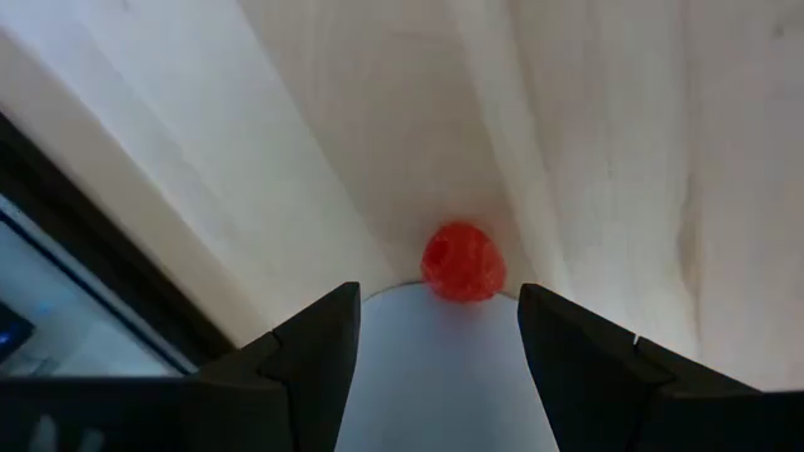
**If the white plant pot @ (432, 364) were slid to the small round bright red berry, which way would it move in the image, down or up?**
up

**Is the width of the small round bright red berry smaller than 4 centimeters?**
yes

